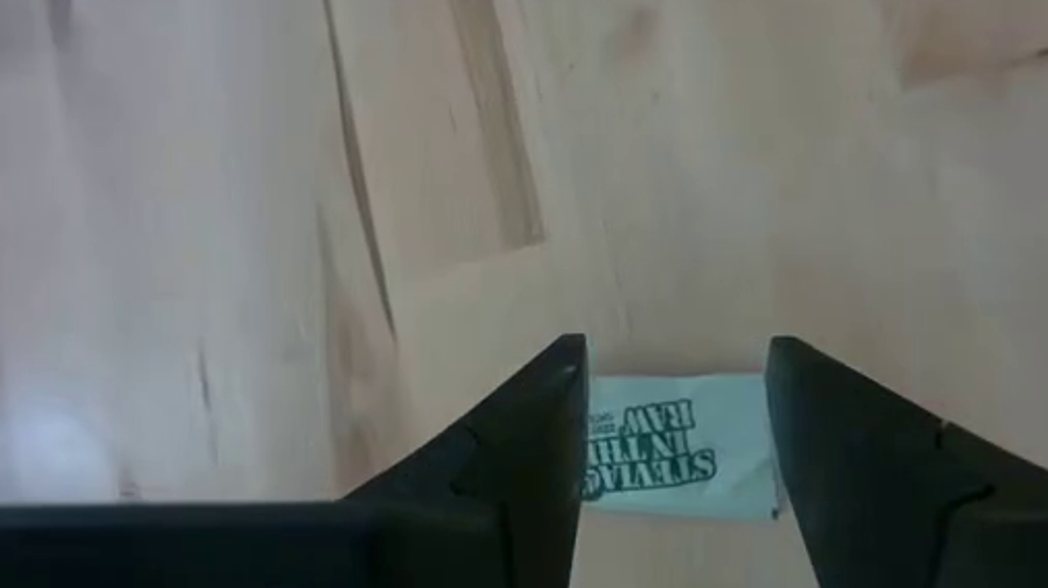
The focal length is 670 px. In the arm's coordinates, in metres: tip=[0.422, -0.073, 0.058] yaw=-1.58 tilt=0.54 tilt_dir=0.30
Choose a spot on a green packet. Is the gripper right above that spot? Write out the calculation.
Green packet: pixel (680, 448)
Where the gripper would land: (699, 365)
Offset right in the image ≈ -0.005 m
Offset up in the image ≈ -0.018 m
Image right, in the arm's axes = (cos(yaw), sin(yaw)) = (cos(-1.58), sin(-1.58)) = (-0.009, -1.000)
Image up, in the arm's axes = (-sin(yaw), cos(yaw)) = (1.000, -0.009)
Move = offset right × image right + offset up × image up = -0.005 × (-0.009, -1.000) + (-0.018) × (1.000, -0.009) = (-0.018, 0.005) m
Goal = tip + move = (0.422, -0.073) + (-0.018, 0.005) = (0.404, -0.068) m
Length of the move = √((-0.018)² + 0.005²) = 0.019 m
Lined up (within 0.02 m)? 0.019 < 0.02, so yes
